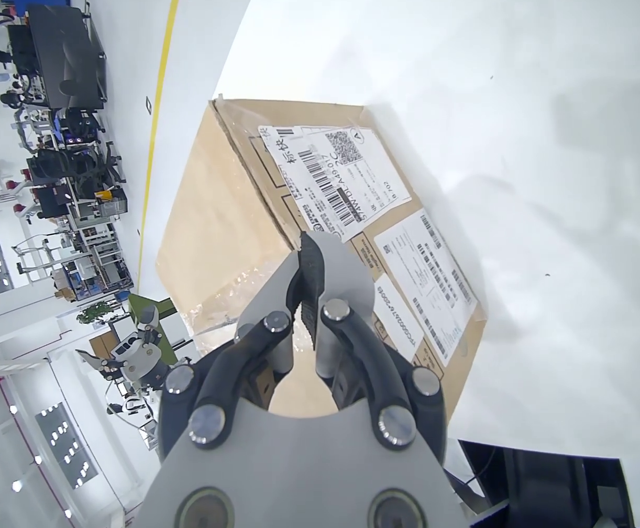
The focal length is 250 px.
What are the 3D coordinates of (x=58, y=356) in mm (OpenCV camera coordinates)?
(-5349, 1911, 4651)

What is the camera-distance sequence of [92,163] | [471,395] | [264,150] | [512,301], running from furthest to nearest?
[92,163]
[471,395]
[512,301]
[264,150]

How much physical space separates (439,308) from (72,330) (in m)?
7.27

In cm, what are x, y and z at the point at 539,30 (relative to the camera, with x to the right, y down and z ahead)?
(14.0, -14.8, 13.4)

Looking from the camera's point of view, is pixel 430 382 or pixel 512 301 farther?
pixel 512 301

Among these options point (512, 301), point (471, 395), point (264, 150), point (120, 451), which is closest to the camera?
point (264, 150)

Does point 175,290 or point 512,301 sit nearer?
point 512,301

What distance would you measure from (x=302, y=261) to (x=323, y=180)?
0.07 meters

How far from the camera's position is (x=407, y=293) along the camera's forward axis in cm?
17.9

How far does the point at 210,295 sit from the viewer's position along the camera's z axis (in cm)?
23.8

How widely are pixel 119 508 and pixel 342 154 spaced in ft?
25.16

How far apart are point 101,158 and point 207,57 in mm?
3369

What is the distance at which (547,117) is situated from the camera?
5.98 inches

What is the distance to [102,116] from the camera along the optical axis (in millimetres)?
3136

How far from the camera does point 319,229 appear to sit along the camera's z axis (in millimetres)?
144

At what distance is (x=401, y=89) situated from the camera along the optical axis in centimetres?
20.4

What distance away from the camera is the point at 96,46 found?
238.1 cm

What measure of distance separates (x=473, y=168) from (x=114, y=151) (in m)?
4.72

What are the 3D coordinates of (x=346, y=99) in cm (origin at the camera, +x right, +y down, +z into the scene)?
(2.6, -16.5, 23.8)

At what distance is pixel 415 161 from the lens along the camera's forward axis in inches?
8.76

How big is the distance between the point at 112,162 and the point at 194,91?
9.819 feet

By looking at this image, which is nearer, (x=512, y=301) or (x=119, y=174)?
(x=512, y=301)

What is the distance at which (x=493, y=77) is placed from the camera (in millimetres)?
161
